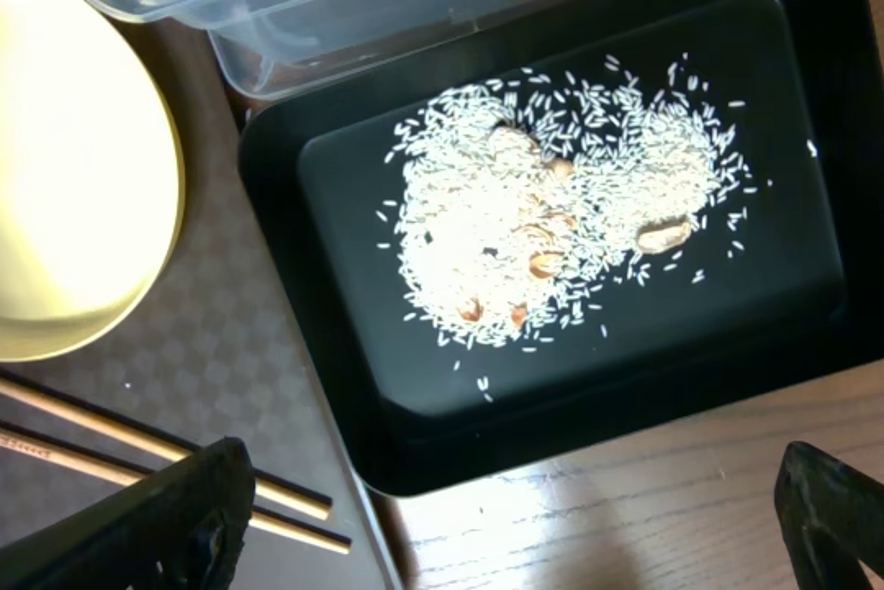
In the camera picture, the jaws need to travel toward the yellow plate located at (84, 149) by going up.
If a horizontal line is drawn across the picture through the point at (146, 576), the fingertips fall above it.
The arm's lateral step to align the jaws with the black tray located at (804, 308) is 0.153 meters to the right.
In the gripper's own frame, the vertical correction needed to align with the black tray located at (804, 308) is 0.050 meters down.
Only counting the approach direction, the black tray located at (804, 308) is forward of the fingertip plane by 0.175 meters.
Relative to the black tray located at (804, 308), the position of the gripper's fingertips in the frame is lower.
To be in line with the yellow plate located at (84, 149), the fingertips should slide 0.211 meters to the left.
